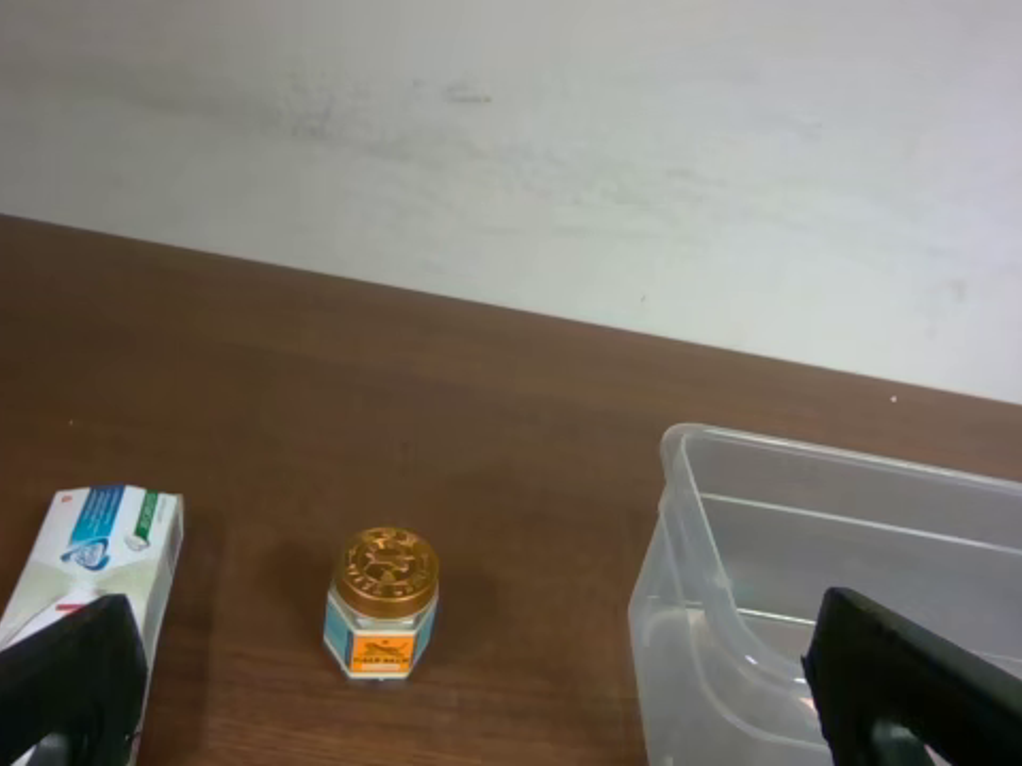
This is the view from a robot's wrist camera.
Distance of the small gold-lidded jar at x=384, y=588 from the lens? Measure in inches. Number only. 10.0
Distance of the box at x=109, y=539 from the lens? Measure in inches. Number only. 10.8
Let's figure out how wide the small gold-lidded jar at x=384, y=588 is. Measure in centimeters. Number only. 4.1
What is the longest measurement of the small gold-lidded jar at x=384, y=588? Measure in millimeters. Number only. 59
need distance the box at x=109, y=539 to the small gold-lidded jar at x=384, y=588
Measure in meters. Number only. 0.115
